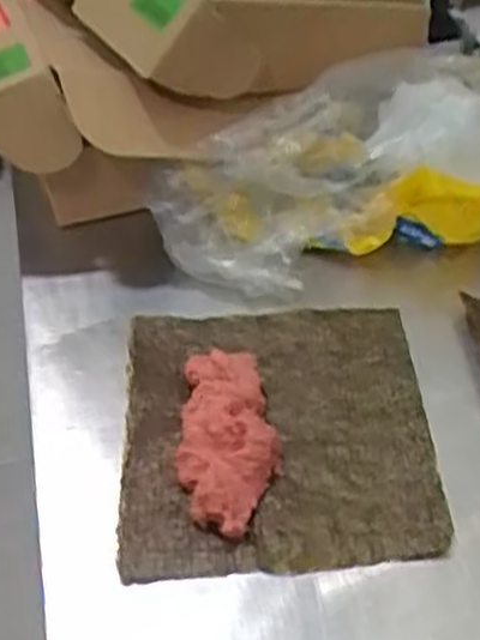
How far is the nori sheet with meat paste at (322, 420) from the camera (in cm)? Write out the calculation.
Edge pixels: (119, 508), (450, 510)
True size ≈ 20.3 cm
Apparent size = √((450 − 119)² + (510 − 508)²) = 331 px
Focal length ≈ 920 px
Distance = focal length × true size ÷ apparent size = 920 × 20.3 ÷ 331 = 56.4 cm
